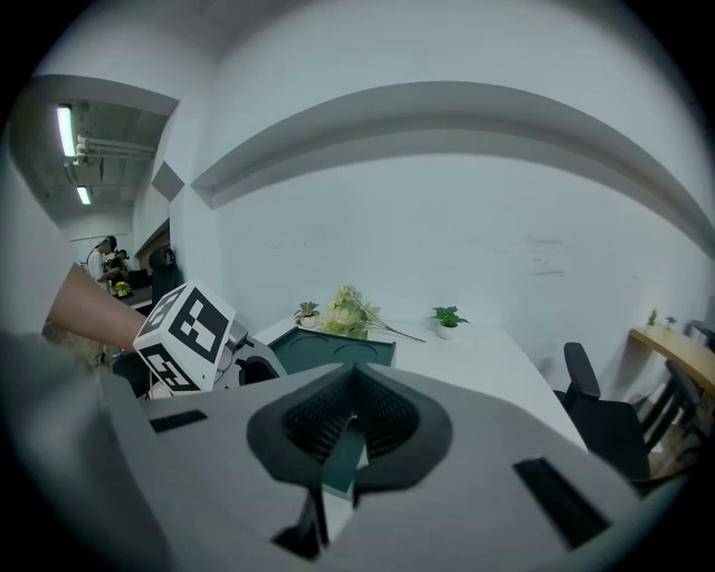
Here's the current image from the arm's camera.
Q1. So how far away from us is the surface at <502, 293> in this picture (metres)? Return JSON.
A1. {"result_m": 0.444}

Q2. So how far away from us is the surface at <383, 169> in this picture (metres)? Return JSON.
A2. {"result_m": 0.486}

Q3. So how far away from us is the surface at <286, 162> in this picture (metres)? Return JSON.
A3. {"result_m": 0.589}

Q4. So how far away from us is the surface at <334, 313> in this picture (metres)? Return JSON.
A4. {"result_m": 0.510}

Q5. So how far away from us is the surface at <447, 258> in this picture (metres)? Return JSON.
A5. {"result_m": 0.485}

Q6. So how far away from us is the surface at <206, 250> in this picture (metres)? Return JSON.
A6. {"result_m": 0.812}

